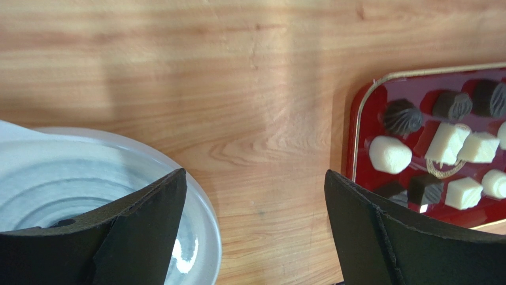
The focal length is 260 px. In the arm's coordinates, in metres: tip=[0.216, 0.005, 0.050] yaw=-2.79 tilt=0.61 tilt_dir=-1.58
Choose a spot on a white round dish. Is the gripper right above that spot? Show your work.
White round dish: pixel (71, 178)
Where the gripper would land: (240, 151)
Error right in the picture ≈ -0.108 m
Error up in the picture ≈ -0.005 m
Picture right, in the arm's axes = (cos(yaw), sin(yaw)) = (cos(-2.79), sin(-2.79)) = (-0.939, -0.344)
Picture up, in the arm's axes = (-sin(yaw), cos(yaw)) = (0.344, -0.939)
Move = error right × picture right + error up × picture up = -0.108 × (-0.939, -0.344) + (-0.005) × (0.344, -0.939) = (0.100, 0.042) m
Goal = tip + move = (0.216, 0.005) + (0.100, 0.042) = (0.316, 0.047) m
Distance to move = √(0.100² + 0.042²) = 0.108 m
Lined up (within 0.02 m)? 0.108 ≥ 0.02, so no
